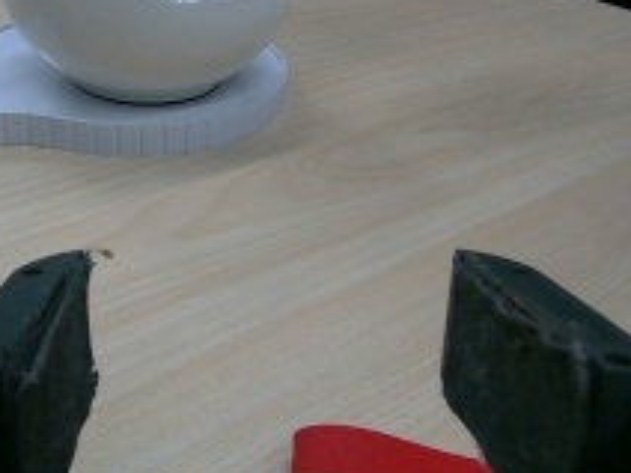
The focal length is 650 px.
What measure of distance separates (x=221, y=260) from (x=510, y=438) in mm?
151

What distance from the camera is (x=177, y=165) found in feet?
0.905

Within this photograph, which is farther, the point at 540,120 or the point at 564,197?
the point at 540,120

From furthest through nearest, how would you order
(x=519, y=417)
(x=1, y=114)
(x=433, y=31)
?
(x=433, y=31)
(x=1, y=114)
(x=519, y=417)

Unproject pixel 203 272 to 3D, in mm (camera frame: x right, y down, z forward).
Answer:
(-39, 12, 219)

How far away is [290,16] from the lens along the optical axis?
1.563 ft

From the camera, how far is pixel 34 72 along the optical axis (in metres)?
0.302

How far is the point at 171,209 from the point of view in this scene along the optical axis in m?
0.247

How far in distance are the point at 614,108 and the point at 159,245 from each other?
0.301m

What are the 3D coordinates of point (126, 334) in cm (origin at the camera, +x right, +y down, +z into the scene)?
(-5.7, 3.0, 18.8)

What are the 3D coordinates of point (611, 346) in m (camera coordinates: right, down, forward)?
(0.033, 0.012, 0.077)

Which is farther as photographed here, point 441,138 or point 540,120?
point 540,120

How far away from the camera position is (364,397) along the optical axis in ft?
0.612

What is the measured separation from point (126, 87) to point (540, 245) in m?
0.182

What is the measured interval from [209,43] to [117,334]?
133mm

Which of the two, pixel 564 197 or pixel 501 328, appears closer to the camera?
pixel 501 328

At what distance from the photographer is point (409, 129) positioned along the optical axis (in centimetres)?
34.2

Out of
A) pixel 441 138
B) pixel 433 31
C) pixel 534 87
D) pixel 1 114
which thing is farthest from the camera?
pixel 433 31

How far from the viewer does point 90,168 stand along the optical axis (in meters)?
0.263

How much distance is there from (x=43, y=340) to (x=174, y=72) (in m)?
0.210

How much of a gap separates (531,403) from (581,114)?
0.344 metres

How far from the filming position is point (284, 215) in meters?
0.257

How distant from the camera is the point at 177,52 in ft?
0.847
